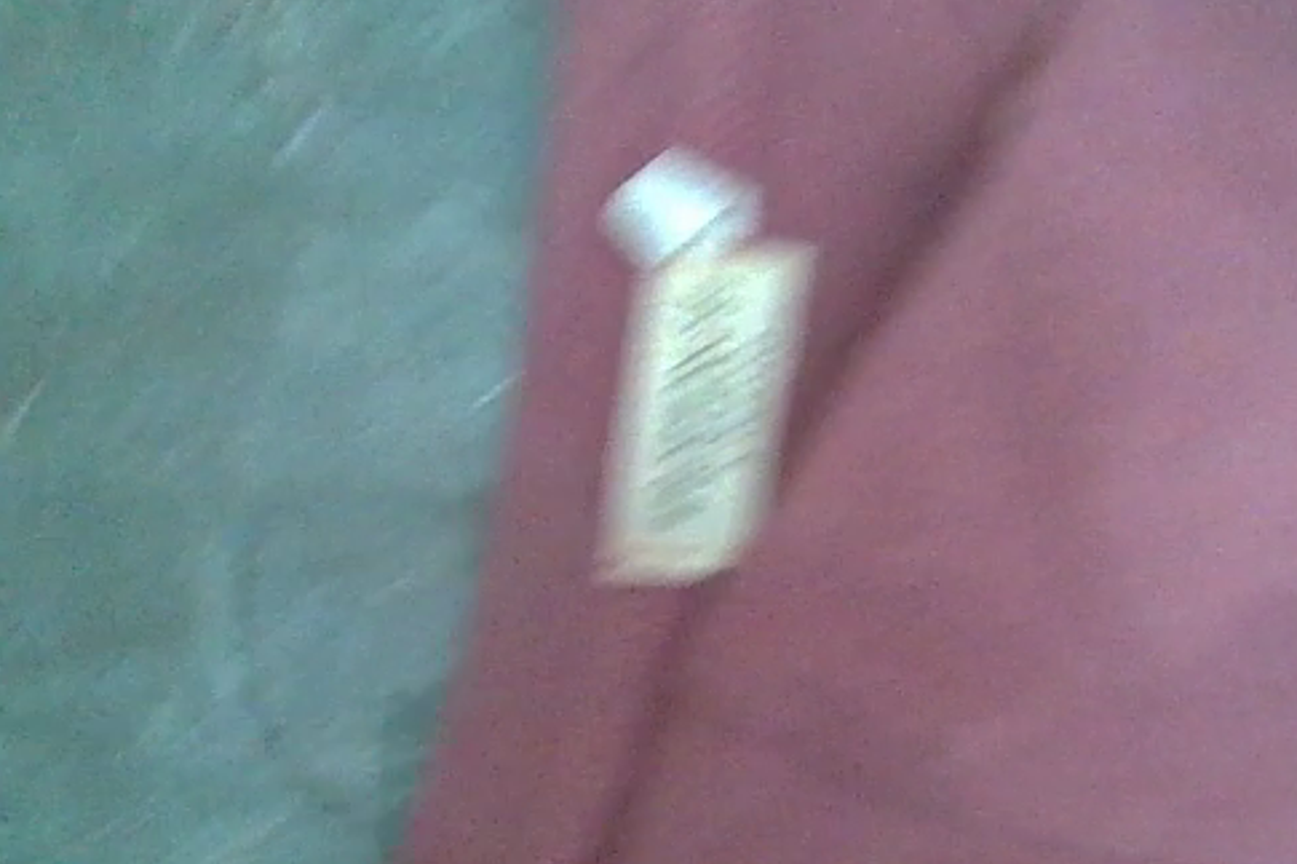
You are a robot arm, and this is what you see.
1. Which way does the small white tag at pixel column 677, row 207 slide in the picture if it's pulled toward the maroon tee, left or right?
right
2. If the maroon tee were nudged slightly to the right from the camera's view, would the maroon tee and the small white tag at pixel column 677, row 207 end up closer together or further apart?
further apart
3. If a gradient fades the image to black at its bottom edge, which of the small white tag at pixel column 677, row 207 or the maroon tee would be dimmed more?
the maroon tee
